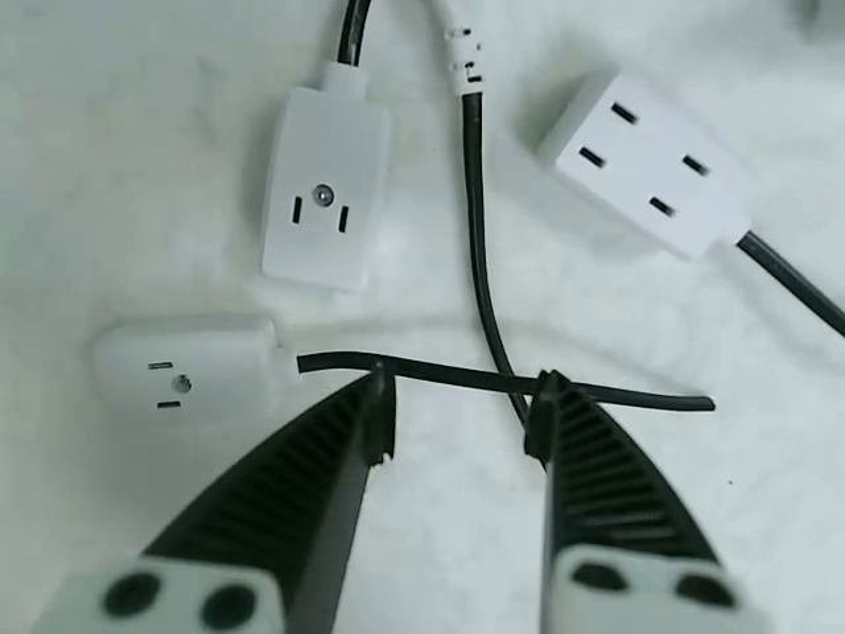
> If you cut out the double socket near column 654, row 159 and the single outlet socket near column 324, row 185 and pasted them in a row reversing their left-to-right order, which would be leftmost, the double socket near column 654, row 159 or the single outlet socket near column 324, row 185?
the double socket
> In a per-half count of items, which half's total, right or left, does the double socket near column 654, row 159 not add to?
left
